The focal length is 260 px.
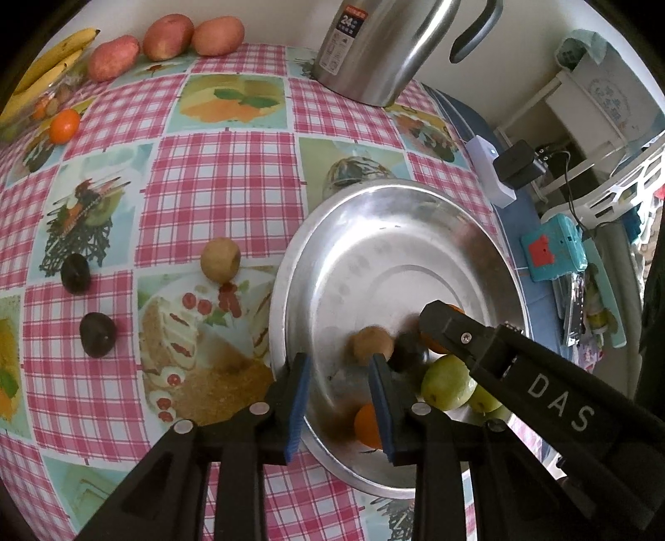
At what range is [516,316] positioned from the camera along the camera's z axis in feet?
0.68

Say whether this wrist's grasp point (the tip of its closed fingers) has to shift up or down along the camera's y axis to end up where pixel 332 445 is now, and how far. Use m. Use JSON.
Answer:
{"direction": "down", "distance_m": 0.049}

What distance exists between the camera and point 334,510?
0.13m

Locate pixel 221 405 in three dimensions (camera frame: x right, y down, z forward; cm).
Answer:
(-6.8, 6.6, 12.9)

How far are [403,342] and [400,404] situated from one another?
97mm

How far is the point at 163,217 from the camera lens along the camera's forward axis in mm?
142

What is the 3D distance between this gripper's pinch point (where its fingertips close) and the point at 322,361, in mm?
29

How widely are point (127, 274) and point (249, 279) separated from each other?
86 millimetres

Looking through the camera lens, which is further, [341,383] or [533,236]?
[533,236]

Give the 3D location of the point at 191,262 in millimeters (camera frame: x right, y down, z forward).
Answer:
(-92, -19, 143)

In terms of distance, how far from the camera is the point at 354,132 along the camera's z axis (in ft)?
0.74

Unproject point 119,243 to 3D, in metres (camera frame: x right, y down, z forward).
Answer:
(-0.149, -0.034, 0.126)

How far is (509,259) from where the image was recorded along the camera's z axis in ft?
0.89

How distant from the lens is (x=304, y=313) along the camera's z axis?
0.15 meters

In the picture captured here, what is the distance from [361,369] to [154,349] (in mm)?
134

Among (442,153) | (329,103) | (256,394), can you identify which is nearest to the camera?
(256,394)

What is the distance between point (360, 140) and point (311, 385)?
22.6 cm

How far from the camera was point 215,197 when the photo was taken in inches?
6.25

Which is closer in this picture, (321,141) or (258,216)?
(258,216)

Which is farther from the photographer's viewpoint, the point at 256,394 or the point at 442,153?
the point at 442,153

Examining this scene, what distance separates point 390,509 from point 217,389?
156 millimetres

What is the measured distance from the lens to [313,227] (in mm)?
142

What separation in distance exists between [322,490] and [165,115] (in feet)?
1.10

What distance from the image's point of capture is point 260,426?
6.8cm

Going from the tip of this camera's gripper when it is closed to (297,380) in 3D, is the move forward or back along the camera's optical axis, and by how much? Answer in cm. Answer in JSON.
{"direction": "back", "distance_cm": 3.6}

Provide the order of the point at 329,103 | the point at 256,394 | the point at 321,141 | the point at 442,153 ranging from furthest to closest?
the point at 442,153 → the point at 329,103 → the point at 321,141 → the point at 256,394

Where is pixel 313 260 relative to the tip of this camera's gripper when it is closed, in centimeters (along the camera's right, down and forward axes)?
(-1.4, -5.4, 2.3)
